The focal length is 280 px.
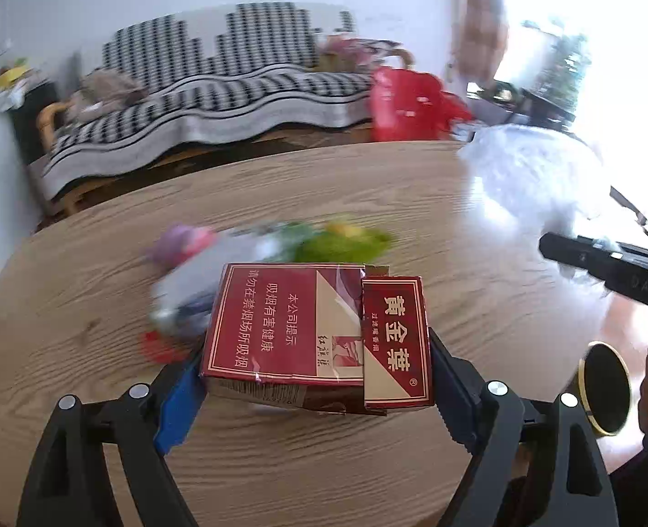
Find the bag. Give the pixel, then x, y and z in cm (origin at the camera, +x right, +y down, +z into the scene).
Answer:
(538, 181), at (13.3, -4.9, 13.0)

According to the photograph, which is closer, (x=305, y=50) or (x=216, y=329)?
(x=216, y=329)

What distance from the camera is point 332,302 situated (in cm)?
11.0

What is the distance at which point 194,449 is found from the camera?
0.16 m

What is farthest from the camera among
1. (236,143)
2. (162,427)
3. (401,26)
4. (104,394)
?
(401,26)

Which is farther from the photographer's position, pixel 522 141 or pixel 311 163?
pixel 311 163

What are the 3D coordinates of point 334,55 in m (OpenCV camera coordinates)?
(0.064, -1.108, 1.200)

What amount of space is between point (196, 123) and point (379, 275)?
0.98 m

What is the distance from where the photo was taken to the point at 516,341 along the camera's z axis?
236 mm

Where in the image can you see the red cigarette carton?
[310, 328]

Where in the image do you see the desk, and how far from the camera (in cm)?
(86,328), 21.8 cm

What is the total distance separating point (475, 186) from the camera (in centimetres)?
45.8

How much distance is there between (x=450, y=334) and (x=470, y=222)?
206mm

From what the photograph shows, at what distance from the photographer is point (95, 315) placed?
23.1 cm

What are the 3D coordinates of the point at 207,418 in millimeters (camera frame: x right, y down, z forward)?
(-90, 121, 181)

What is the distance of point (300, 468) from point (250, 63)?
5.205 ft

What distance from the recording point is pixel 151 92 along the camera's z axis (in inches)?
39.51

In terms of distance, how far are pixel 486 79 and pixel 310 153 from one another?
94.03 inches

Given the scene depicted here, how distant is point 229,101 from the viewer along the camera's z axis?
85.5 centimetres

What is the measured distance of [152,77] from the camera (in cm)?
97.4

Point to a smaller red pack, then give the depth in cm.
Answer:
[394, 341], 10.0 cm
